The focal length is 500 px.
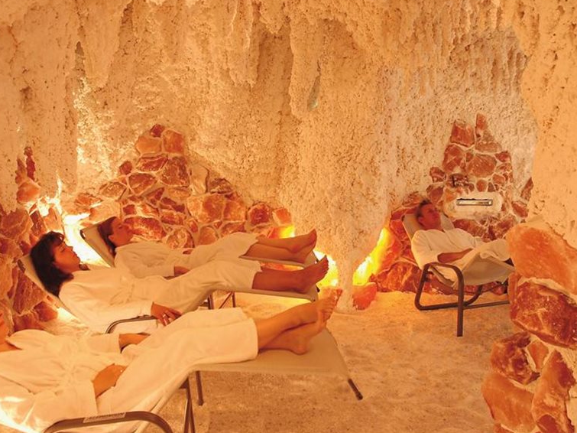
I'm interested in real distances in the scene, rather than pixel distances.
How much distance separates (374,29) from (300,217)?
163cm

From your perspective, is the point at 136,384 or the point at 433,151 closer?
the point at 136,384

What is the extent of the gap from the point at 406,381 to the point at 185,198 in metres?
2.42

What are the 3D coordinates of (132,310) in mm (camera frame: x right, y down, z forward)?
(-766, 460, 2434)

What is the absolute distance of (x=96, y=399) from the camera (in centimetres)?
168

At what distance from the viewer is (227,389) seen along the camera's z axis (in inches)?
105

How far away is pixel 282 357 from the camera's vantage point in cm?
190

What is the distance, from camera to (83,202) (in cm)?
419

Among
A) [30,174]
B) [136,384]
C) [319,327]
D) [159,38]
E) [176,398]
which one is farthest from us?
[159,38]

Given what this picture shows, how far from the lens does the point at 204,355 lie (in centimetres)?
179

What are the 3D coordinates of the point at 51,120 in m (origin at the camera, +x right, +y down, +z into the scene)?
(-1.45, -0.59, 3.01)

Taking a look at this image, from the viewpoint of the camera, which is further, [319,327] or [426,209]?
[426,209]

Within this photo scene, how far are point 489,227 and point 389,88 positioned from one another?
1.66 m

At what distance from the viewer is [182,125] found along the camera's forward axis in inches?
167

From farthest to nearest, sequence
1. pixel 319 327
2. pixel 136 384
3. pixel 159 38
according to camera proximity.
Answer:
1. pixel 159 38
2. pixel 319 327
3. pixel 136 384

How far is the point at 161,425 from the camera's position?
148 cm

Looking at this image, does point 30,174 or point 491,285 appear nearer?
point 30,174

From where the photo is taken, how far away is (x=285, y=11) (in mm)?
3512

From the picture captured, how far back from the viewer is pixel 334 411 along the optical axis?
8.14 ft

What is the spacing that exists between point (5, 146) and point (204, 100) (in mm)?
1750

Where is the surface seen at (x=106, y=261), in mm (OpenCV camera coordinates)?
(-1178, 290, 3201)

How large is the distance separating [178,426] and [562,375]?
1644 millimetres

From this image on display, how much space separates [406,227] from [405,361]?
1.34 meters
